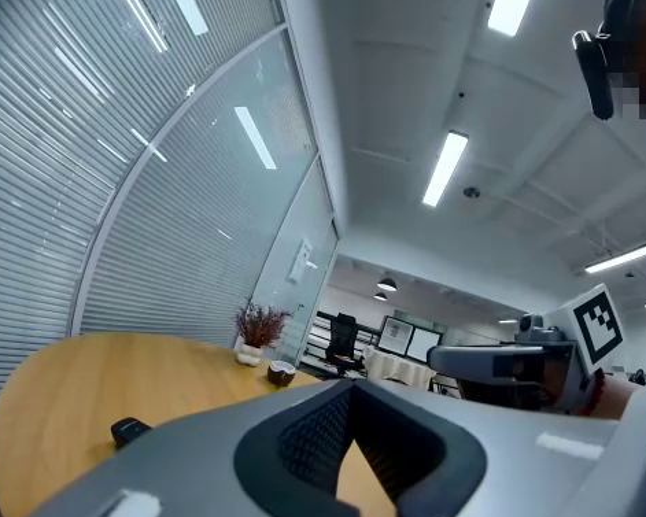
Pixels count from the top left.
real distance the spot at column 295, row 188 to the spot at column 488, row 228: 3.84 m
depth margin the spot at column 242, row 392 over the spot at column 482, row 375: 0.39 m
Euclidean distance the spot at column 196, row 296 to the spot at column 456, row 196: 3.98 m
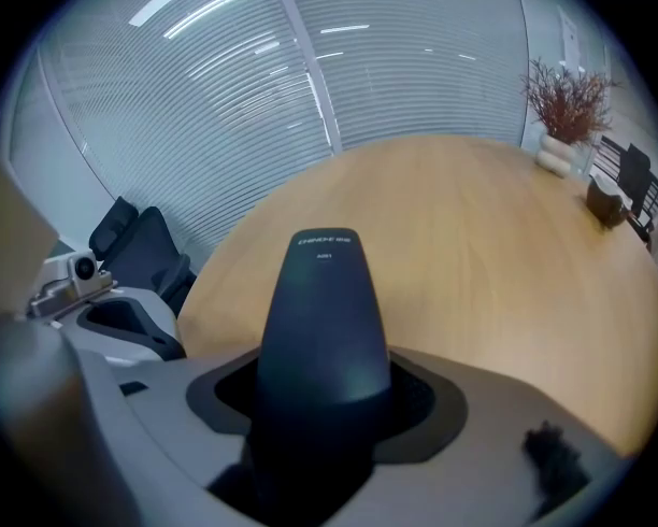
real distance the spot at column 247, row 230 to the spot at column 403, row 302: 0.26 m
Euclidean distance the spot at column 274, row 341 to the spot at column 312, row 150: 0.63 m
